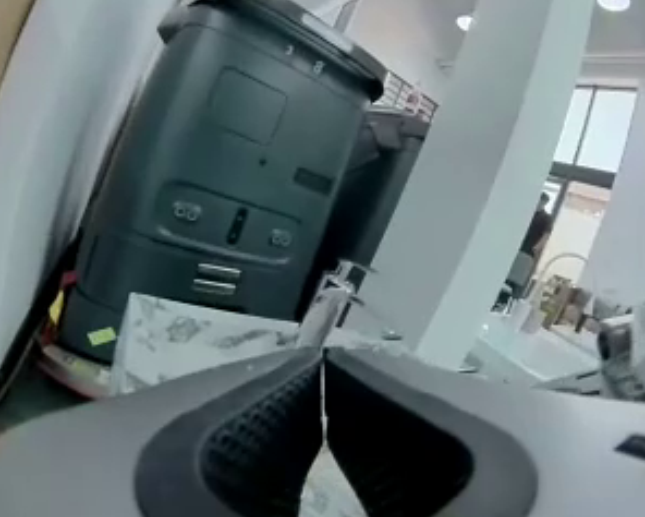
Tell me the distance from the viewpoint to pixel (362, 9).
about 406.9 centimeters
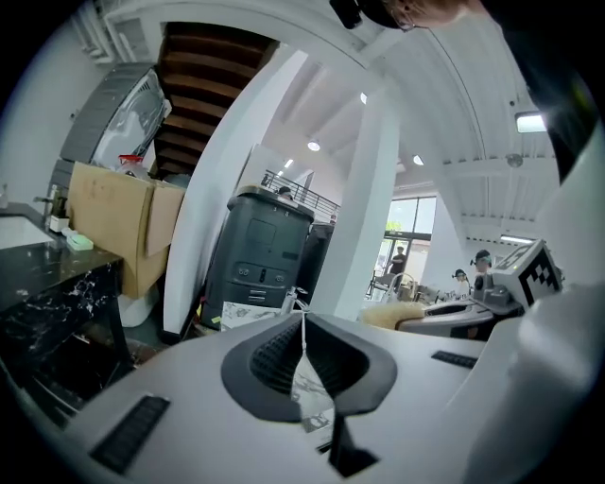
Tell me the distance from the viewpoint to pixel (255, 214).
about 77.4 centimeters
